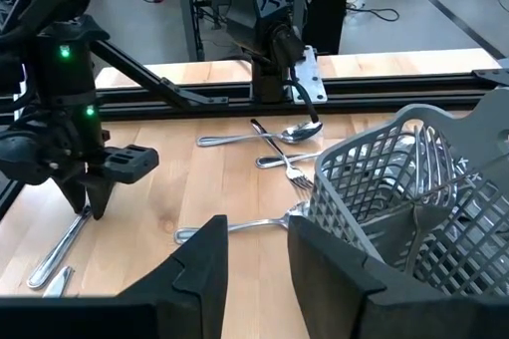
Prompt: In the frame, is the fork located at (296, 175) right or left of the jaws?
Response: Right

Prompt: which way should the gripper go, right or left, to give the spoon located at (299, 133) more room?
Response: Left

Prompt: Along the gripper's pointing axis, does a displacement of 60 centimeters bring the fingertips beyond the plane level with the fork located at (296, 175)?
Response: Yes

